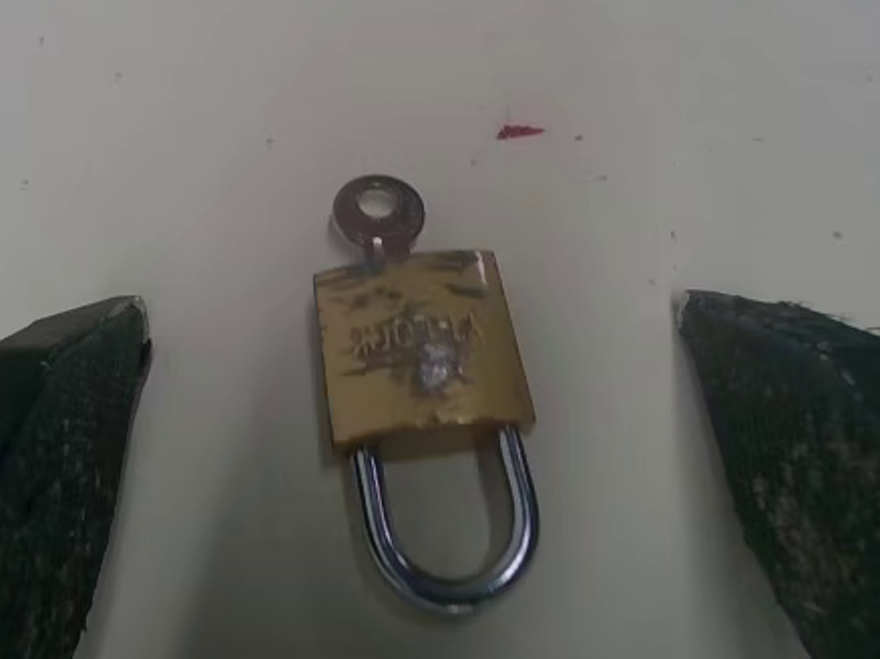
### Tell me how wide the padlock is. Use inches.
around 1 in

### Measure longest side of the padlock. Use inches.
around 2 in

